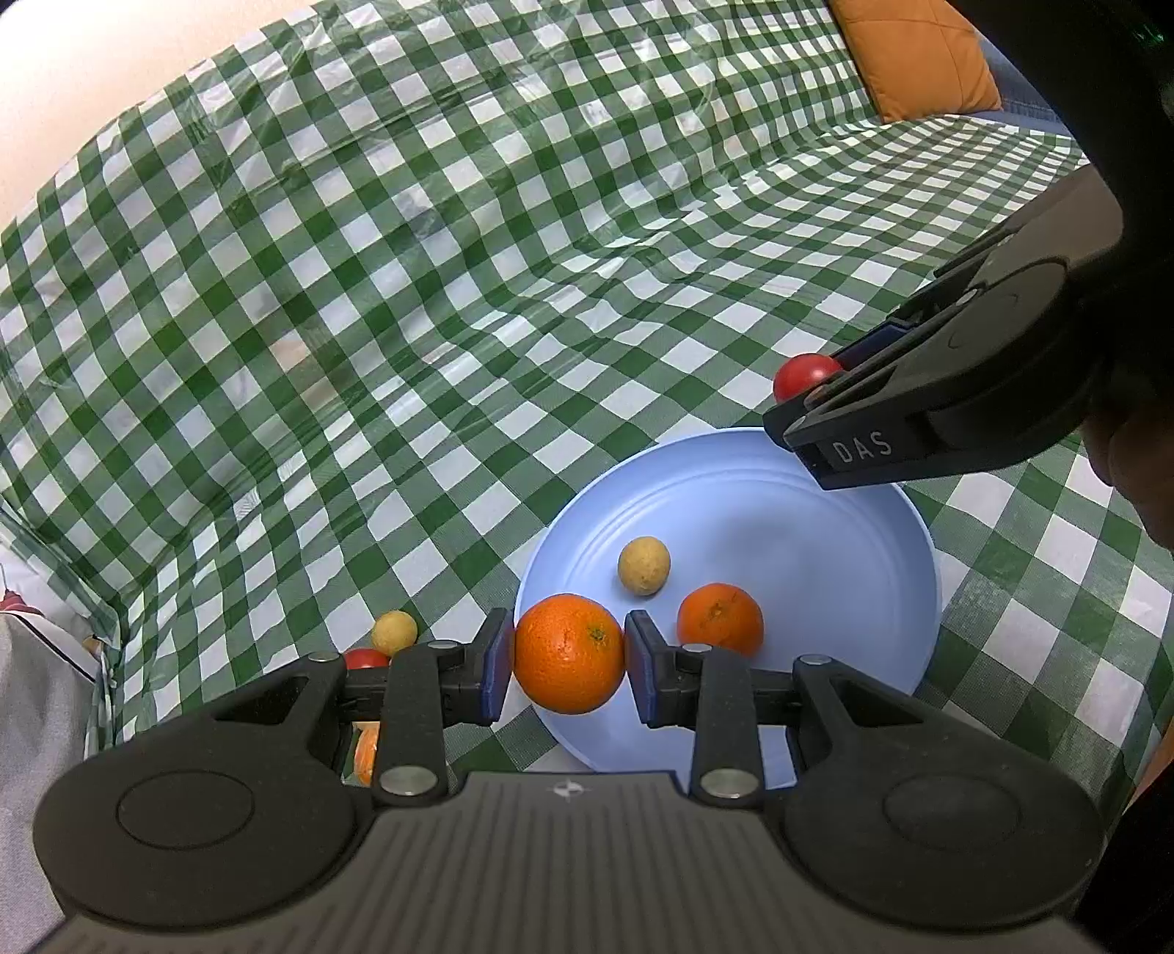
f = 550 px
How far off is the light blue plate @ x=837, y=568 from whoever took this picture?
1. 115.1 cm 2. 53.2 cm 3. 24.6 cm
3.
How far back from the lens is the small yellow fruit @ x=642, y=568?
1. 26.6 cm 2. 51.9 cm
1.
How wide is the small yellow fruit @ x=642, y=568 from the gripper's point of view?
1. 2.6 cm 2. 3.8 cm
1.
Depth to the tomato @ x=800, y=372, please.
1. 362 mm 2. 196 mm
2.
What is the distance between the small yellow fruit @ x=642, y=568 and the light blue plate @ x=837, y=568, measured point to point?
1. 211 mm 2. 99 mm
2.
